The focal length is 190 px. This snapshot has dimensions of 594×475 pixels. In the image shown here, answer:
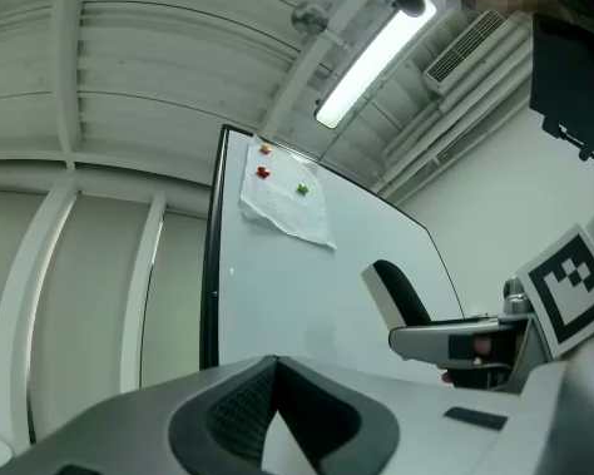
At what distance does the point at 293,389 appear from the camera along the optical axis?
0.078m

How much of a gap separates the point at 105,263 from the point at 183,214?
88.5 cm

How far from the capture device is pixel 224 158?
0.373m

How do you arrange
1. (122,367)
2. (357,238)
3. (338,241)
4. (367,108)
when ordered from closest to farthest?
1. (338,241)
2. (357,238)
3. (122,367)
4. (367,108)

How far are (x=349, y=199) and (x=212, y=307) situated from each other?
0.510m

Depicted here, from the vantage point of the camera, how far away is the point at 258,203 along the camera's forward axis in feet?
1.135

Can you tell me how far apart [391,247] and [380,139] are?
5.963ft

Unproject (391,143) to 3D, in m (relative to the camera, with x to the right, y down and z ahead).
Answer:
(1.026, -1.037, 1.922)

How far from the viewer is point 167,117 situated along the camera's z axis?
1294 millimetres

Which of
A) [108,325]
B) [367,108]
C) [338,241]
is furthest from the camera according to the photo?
[367,108]

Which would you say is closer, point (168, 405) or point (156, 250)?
point (168, 405)

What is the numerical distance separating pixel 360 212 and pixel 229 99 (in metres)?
1.504

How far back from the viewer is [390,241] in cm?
60.7

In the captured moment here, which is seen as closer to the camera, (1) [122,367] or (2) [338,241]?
(2) [338,241]

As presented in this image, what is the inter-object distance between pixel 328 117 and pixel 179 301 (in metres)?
1.835

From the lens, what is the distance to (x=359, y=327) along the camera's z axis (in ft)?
1.027

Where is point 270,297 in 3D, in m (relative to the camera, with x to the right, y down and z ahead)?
(-0.037, 0.083, 0.250)

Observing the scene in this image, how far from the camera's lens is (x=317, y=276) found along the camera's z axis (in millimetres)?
325

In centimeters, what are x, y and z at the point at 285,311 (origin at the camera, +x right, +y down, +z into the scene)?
(-1.6, 10.4, 25.1)

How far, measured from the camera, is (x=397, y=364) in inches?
12.56

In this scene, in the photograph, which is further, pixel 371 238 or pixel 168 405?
pixel 371 238

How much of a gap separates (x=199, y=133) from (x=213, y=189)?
1.638 metres

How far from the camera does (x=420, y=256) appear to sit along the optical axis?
0.735m
